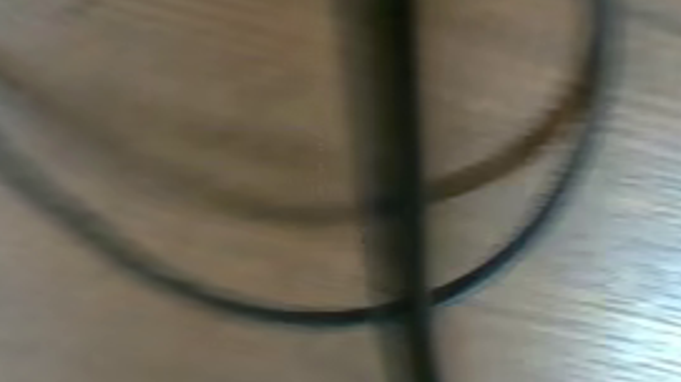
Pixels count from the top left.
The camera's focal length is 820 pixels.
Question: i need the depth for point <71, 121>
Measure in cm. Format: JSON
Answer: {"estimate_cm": 16.5}

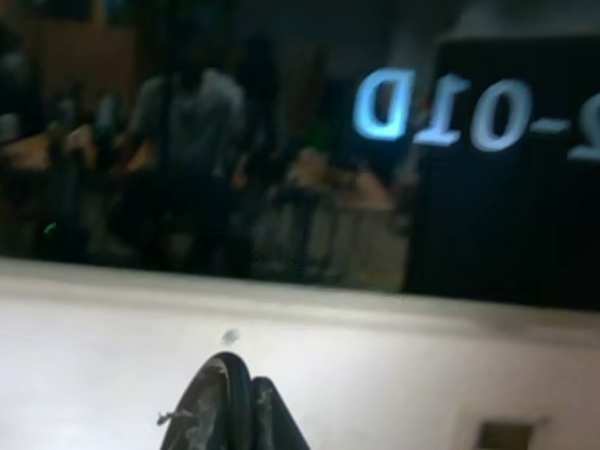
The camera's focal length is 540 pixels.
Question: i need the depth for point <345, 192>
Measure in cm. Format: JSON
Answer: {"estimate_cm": 71.8}

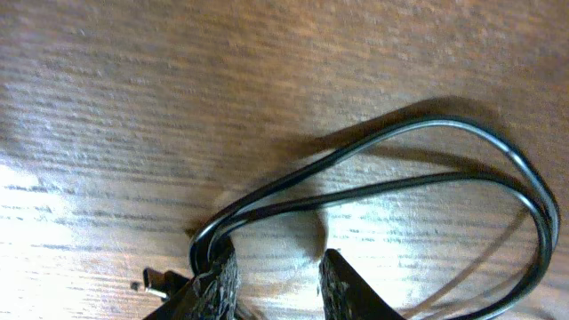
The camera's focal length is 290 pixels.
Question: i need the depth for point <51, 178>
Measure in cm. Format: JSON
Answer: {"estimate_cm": 7.8}

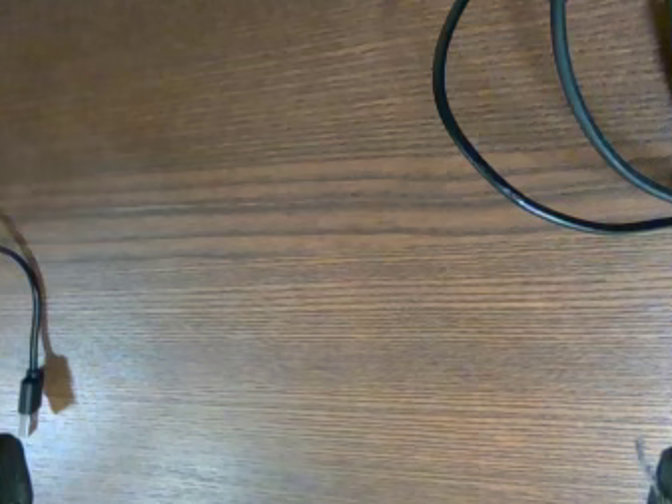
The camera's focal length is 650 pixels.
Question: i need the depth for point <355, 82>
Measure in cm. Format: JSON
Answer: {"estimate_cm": 22.7}

